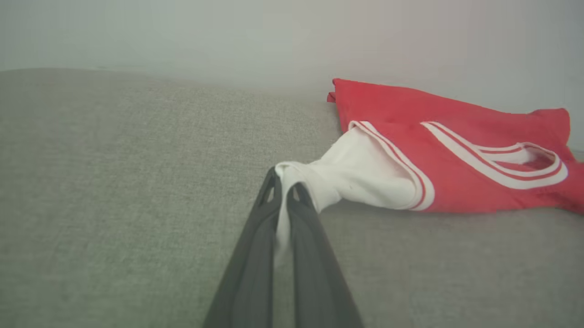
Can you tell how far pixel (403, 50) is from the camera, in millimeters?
The depth is 367 millimeters.
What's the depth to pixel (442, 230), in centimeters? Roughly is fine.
Its depth is about 17 centimeters.
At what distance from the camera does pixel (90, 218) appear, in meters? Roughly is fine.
Looks like 0.13 meters.
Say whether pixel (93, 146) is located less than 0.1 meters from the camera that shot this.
no
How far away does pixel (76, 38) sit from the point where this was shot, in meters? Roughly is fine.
Maybe 0.36 meters.
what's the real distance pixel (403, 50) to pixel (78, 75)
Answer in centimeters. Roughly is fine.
I get 45 centimeters.
